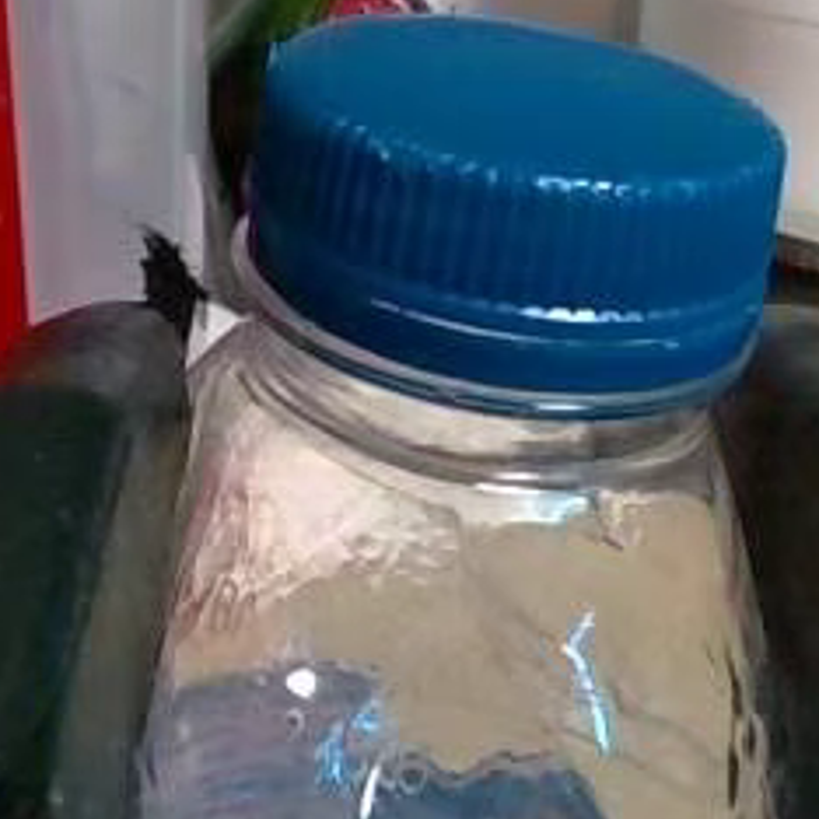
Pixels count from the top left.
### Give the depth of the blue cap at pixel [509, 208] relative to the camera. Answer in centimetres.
That's 7.0 cm.

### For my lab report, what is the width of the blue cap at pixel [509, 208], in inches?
Approximately 1.1 in.

